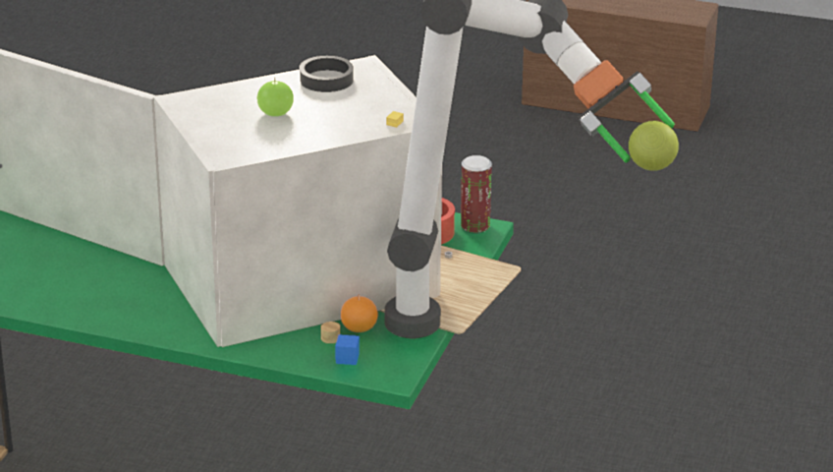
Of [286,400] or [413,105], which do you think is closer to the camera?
[413,105]

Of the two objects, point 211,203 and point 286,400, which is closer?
point 211,203

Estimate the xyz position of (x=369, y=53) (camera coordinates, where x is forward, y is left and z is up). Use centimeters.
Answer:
(655.9, 14.6, 57.1)

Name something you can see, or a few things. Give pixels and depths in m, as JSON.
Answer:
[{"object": "block", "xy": [347, 349], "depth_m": 3.373}]

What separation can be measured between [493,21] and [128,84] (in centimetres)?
329.8

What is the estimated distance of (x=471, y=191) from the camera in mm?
3704

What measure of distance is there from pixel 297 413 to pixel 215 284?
5.094 feet

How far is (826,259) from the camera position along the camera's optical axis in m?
5.496

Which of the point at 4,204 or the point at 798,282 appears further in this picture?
the point at 798,282

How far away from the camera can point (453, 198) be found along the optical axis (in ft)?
18.921

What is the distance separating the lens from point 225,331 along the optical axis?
11.201 ft

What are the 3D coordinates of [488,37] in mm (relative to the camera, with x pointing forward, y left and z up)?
(6663, -230, 630)

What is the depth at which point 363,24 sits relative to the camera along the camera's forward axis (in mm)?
6749

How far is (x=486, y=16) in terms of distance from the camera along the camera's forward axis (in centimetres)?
320.8

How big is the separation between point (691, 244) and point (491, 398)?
0.905 metres

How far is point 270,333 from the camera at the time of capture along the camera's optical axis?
3.453 meters

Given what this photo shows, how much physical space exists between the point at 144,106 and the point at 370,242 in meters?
0.442

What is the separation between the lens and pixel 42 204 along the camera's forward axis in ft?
12.256
